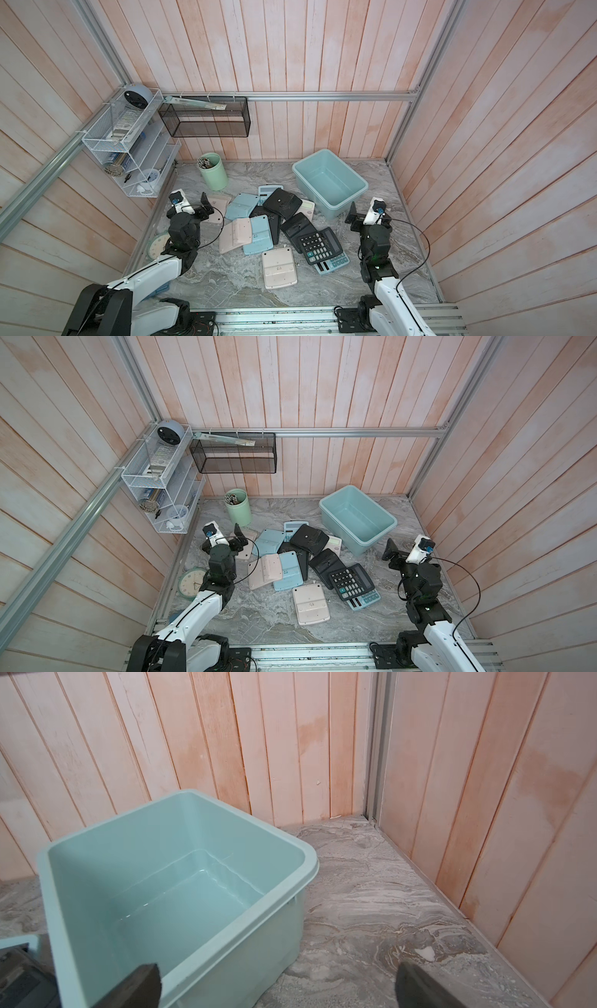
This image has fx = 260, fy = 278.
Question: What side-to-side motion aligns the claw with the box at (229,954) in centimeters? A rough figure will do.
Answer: 4 centimeters left

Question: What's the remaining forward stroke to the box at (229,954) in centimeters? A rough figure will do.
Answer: 7 centimeters

